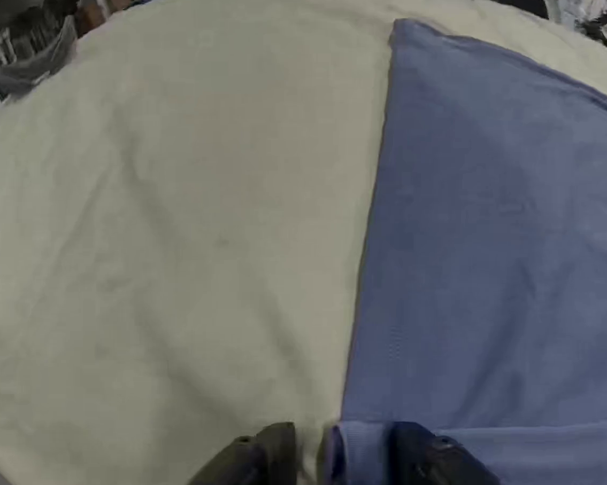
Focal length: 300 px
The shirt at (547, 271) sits fifteen centimetres from the camera.
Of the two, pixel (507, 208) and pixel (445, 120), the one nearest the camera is pixel (507, 208).
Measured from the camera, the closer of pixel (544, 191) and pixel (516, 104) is pixel (544, 191).
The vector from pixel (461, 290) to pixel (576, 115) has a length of twenty-six centimetres.
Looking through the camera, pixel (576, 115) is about twenty-two centimetres away.
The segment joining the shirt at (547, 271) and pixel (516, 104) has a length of sixteen centimetres.
